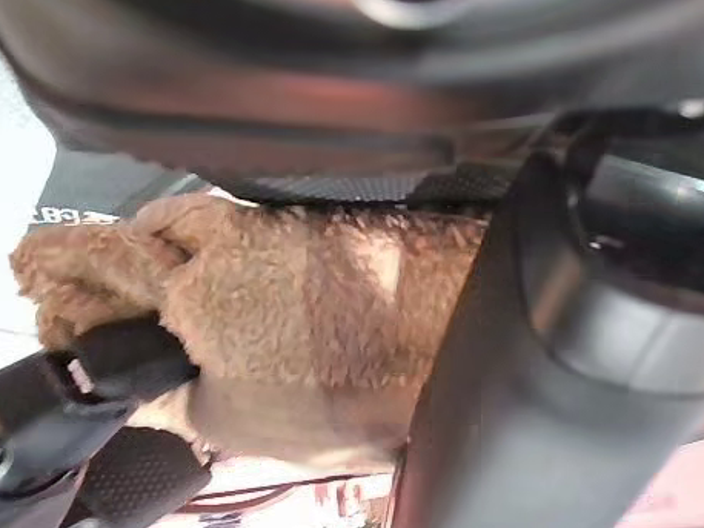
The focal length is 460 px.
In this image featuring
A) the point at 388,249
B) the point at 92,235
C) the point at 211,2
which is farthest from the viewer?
the point at 92,235

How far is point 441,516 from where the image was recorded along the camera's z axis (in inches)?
3.07

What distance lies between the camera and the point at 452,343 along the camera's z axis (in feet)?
0.247

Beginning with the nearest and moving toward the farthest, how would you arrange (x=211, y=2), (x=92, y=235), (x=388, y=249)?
(x=211, y=2)
(x=388, y=249)
(x=92, y=235)

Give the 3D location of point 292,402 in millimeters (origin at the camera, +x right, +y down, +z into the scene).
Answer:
(-13, 31, 101)

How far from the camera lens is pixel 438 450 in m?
0.076

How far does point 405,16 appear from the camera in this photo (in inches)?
1.94

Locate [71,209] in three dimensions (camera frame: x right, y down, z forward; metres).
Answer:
(-0.269, -0.049, 0.498)

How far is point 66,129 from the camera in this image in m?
0.069

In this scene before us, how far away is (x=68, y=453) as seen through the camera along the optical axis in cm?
13.2

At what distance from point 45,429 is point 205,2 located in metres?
0.120

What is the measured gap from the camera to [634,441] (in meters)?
0.057

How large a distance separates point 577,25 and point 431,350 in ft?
0.198

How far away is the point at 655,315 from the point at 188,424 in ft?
0.429

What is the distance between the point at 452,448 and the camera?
7.3cm

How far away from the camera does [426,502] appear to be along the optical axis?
0.081m

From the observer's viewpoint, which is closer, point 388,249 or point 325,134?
point 325,134

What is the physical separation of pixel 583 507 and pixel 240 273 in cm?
7.7

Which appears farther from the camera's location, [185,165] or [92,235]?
[92,235]

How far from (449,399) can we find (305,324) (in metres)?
0.035

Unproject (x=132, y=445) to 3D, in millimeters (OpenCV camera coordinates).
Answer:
(-89, 75, 195)

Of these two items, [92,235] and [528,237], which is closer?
[528,237]
